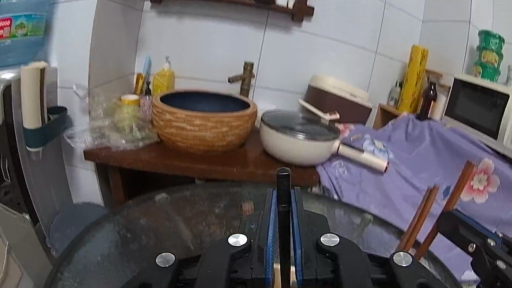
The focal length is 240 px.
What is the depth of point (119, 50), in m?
0.719
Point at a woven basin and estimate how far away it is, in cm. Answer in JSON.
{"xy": [190, 120], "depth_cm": 63.9}
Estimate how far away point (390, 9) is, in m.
1.073
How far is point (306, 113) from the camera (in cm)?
100.6
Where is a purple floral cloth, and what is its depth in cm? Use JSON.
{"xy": [426, 153], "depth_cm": 83.0}
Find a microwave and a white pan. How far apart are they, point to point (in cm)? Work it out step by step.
Microwave: pixel (473, 113), depth ≈ 74.0 cm
White pan: pixel (295, 138), depth ≈ 71.7 cm
Gap across the image ≈ 75.6 cm
Depth gap = 74.0 - 71.7 = 2.3 cm
Straight-line distance = √(gap across the image² + depth gap²) = √(75.6² + 2.3²) = 75.6 cm
